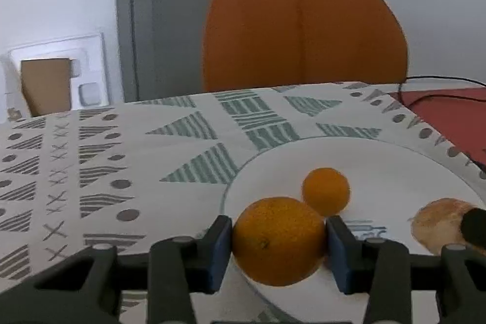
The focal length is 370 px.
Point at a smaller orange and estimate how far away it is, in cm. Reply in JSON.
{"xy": [325, 191], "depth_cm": 27.8}
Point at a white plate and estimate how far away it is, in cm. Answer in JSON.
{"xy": [388, 158], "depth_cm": 32.2}
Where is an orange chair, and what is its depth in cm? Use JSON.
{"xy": [302, 26], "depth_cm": 77.4}
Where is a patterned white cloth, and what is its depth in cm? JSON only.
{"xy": [54, 173], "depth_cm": 30.6}
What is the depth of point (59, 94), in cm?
139.8
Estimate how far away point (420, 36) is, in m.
1.084
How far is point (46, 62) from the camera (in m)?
1.331
